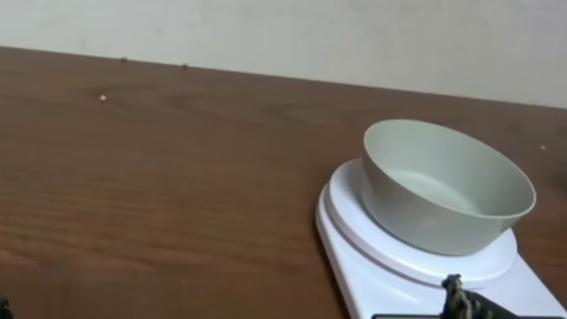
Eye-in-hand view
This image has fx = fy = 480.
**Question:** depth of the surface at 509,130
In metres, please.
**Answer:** The depth is 0.656 metres.

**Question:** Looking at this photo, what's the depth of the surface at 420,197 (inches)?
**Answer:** Depth: 11.8 inches.

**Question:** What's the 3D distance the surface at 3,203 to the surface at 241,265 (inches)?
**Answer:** Around 7.0 inches.

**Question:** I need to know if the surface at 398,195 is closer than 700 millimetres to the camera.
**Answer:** Yes

